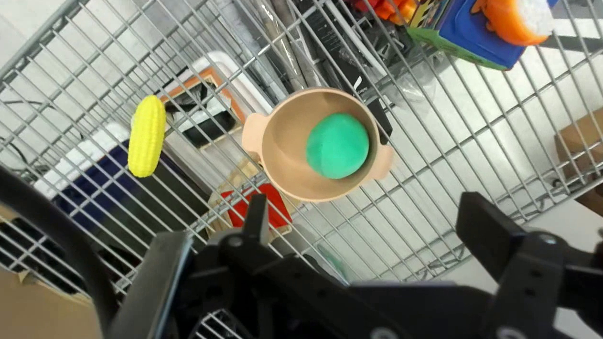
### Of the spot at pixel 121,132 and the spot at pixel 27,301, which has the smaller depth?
spot at pixel 27,301

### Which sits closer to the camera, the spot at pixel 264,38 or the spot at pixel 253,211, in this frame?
spot at pixel 253,211

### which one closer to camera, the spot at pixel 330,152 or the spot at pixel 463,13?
spot at pixel 463,13

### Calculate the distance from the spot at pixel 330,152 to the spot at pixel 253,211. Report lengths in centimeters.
23.2

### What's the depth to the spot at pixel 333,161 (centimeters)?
36.1

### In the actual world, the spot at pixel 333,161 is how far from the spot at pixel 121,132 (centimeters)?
64.4

